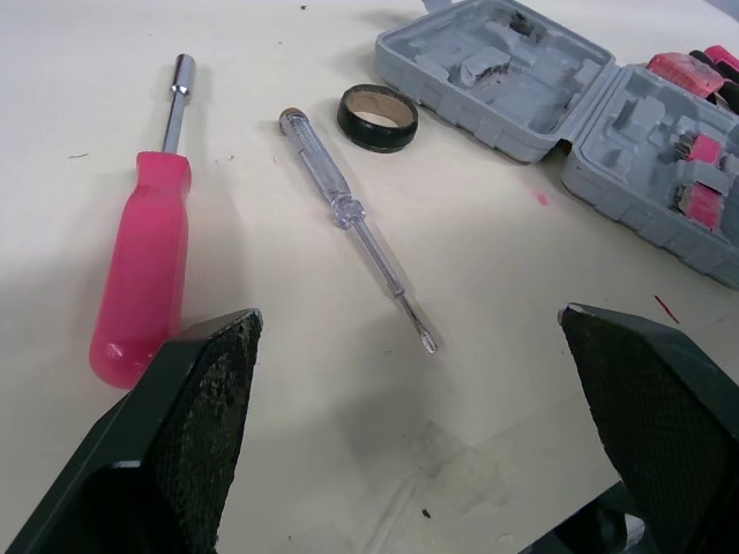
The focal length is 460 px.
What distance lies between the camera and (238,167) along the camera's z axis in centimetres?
17.6

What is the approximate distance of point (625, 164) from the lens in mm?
241

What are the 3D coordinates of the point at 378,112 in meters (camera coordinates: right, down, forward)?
(0.003, -0.081, 0.221)

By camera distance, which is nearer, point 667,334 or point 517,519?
point 667,334

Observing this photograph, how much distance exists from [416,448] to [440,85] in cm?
17.7

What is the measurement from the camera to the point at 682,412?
2.51 inches

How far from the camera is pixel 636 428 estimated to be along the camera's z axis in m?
0.074

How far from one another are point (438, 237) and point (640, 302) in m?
0.094

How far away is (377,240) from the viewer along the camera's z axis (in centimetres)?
17.2

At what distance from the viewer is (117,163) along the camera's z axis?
161 millimetres

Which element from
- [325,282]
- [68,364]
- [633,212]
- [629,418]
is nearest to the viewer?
[629,418]

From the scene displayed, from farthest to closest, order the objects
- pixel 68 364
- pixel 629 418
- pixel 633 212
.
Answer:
pixel 633 212
pixel 68 364
pixel 629 418

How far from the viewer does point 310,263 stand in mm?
156

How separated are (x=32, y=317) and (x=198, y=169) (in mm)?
76

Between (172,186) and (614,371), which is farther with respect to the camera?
(172,186)

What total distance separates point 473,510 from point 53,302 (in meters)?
0.128

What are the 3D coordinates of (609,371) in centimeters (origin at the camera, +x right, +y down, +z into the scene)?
(4.3, 1.7, 8.3)

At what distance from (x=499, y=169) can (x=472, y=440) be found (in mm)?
145

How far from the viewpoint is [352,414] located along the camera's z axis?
128 millimetres

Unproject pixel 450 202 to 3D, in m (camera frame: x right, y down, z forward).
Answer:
(0.034, -0.033, 0.201)

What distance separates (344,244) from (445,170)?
76 millimetres

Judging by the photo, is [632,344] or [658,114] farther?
[658,114]

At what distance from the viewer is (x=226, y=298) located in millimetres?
139
